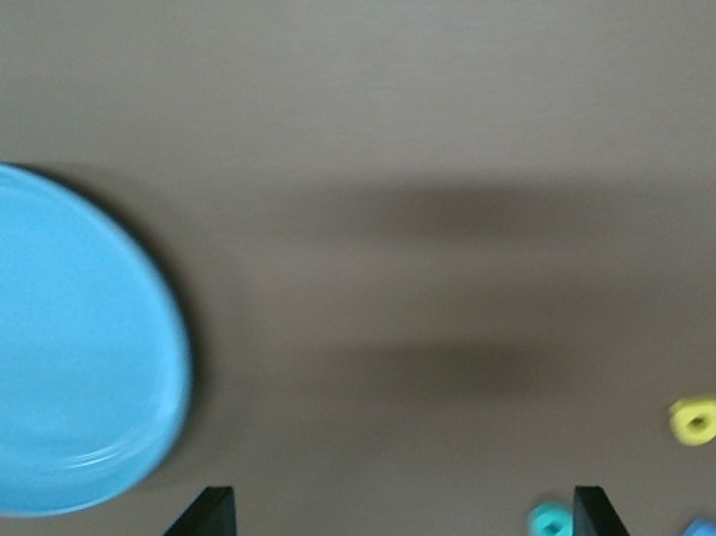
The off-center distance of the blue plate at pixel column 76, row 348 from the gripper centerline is 19 centimeters left.
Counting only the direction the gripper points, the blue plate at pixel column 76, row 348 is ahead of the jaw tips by 16 centimeters.
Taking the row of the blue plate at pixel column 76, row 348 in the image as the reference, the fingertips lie below it.
